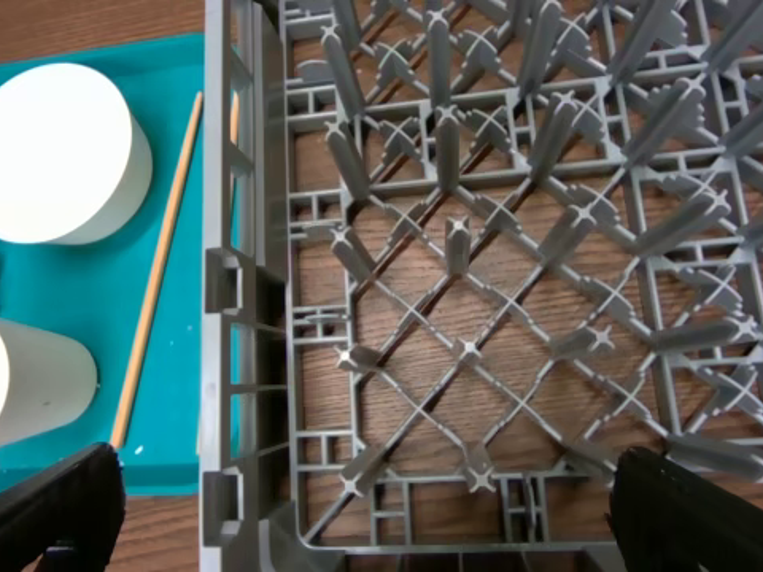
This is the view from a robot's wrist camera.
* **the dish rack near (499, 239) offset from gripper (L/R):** Right 79 mm.
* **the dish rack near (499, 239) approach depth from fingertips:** 220 mm.
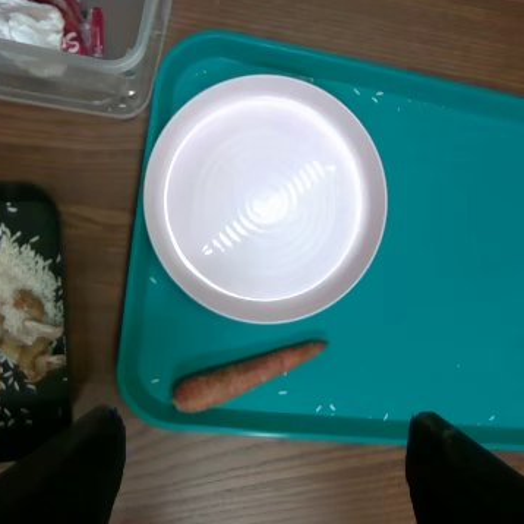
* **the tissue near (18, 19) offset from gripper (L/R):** Left 159 mm.
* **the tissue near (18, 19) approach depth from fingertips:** 266 mm.
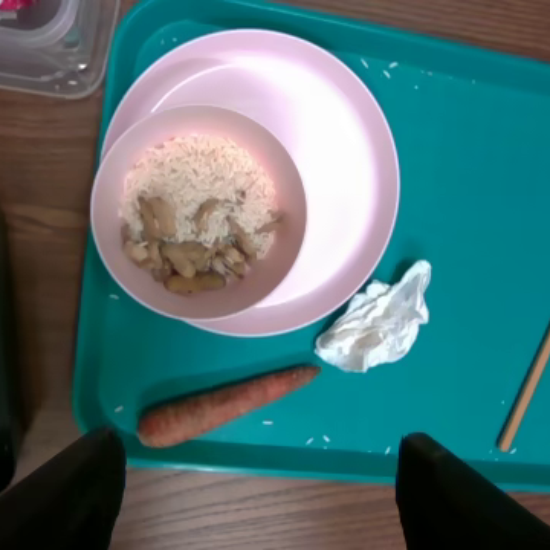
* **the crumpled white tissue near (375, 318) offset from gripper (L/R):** Right 76 mm.
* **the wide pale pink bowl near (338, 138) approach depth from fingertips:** 257 mm.
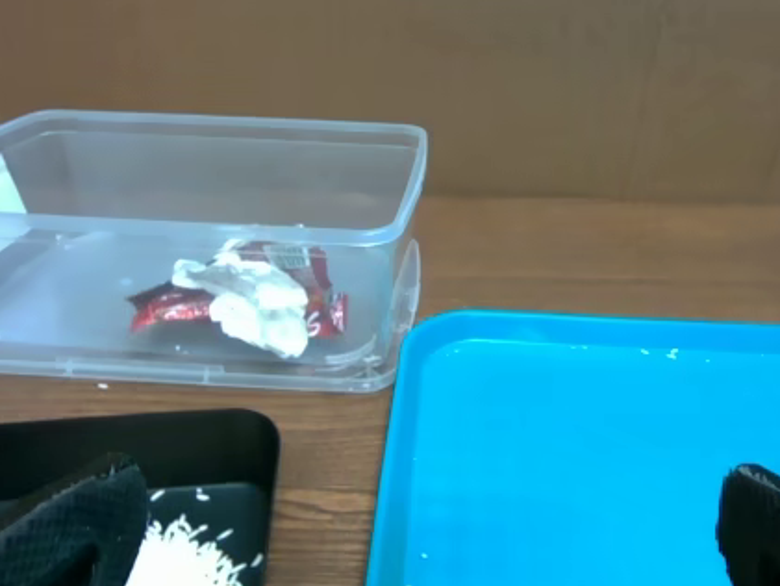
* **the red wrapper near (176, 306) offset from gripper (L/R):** Left 149 mm.
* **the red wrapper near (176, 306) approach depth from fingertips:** 232 mm.
